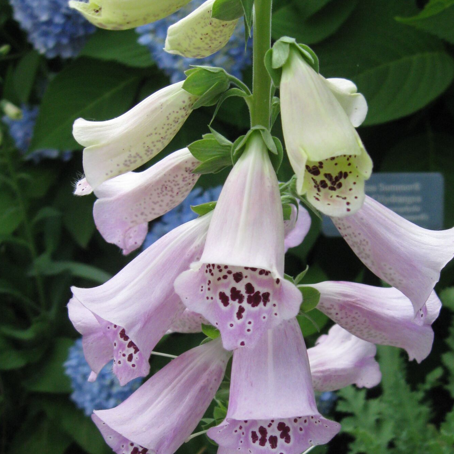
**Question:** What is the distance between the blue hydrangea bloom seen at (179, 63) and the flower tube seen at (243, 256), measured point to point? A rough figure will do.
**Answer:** Estimated: 0.21 meters.

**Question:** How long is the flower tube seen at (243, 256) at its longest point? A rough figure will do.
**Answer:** 0.05 meters or so.

